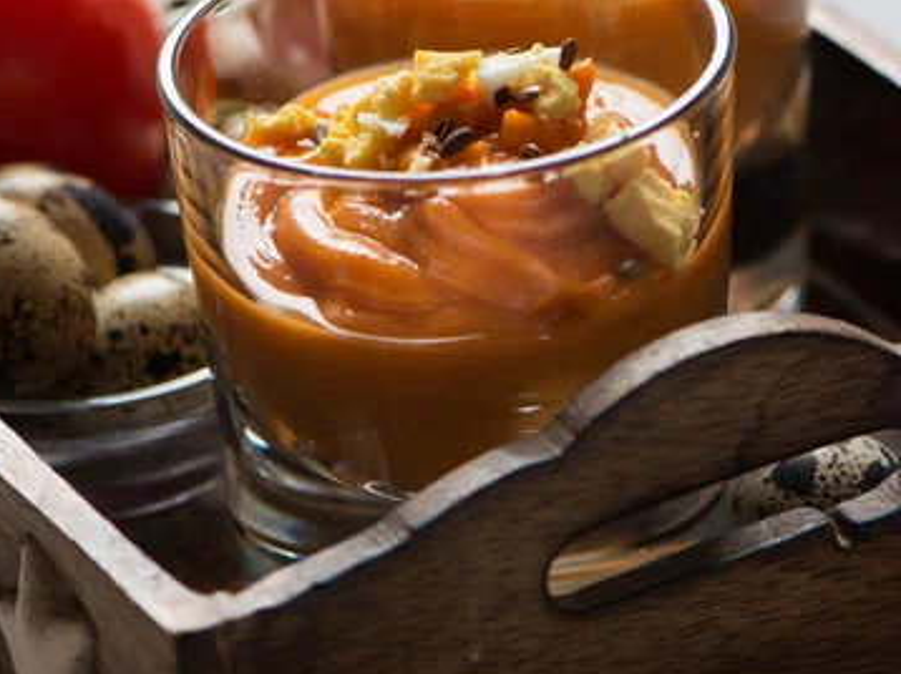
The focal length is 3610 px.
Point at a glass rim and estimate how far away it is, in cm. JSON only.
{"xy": [474, 172], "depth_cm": 46.4}
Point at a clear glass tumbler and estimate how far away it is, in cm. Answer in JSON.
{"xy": [439, 209], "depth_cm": 47.1}
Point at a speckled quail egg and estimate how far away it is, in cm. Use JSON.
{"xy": [79, 217], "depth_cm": 56.9}
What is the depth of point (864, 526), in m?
0.492
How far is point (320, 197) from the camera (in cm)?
48.5
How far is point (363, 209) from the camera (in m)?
0.479
